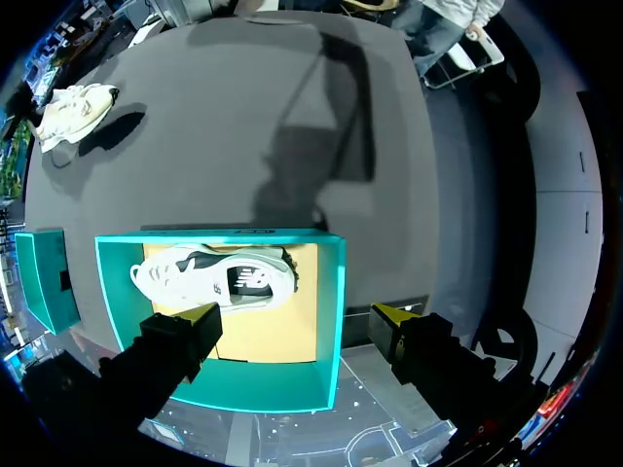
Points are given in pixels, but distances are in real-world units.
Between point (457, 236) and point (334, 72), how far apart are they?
57.30 inches

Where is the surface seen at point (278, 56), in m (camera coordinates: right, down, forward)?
(-0.055, -0.390, 0.334)

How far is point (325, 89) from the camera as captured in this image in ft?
1.152

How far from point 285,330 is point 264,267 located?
179 mm

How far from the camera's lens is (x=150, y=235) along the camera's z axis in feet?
0.724

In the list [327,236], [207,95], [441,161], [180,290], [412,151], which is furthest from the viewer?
[441,161]

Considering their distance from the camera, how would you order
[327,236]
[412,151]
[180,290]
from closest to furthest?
[327,236]
[180,290]
[412,151]

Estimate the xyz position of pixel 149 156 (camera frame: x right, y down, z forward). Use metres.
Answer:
(-0.325, -0.160, 0.324)

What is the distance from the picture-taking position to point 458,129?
118.5 cm

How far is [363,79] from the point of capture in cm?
35.6

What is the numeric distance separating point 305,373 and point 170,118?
1.972 feet

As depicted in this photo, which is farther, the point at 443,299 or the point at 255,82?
the point at 443,299

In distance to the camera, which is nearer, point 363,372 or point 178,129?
point 363,372

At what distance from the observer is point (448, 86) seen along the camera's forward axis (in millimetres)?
1150

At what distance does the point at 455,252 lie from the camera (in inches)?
48.96

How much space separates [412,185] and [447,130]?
137.9 cm

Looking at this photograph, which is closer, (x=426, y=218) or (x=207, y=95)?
(x=207, y=95)

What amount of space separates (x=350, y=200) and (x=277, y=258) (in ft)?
0.571

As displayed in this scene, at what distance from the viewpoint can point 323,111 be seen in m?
0.355

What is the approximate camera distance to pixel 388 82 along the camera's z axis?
362mm

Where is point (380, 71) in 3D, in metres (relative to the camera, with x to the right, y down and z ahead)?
(0.184, -0.386, 0.358)

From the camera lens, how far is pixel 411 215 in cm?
39.0

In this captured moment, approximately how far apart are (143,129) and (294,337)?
0.560 metres
